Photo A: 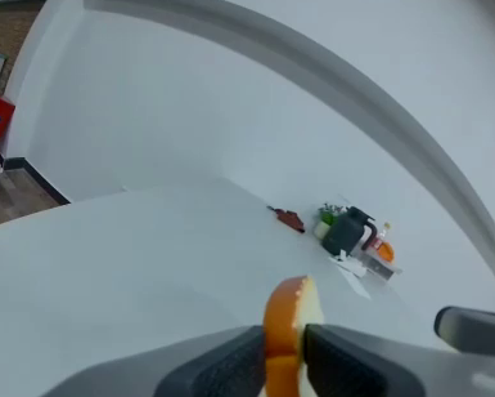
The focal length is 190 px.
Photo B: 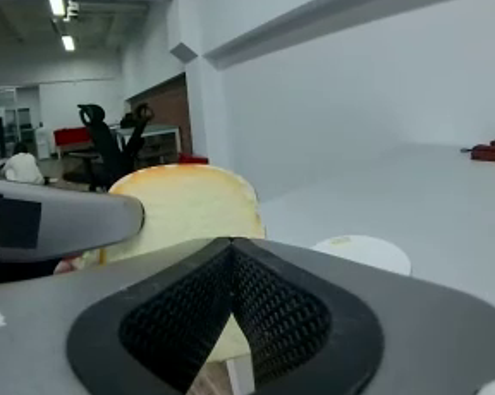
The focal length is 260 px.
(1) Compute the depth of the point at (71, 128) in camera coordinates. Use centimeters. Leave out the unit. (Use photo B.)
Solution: 486
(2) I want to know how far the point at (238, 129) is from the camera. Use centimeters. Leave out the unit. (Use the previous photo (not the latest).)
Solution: 89
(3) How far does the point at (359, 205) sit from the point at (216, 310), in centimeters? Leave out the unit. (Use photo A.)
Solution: 90
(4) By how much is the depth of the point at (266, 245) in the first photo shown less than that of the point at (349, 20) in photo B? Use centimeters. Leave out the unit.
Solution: 53
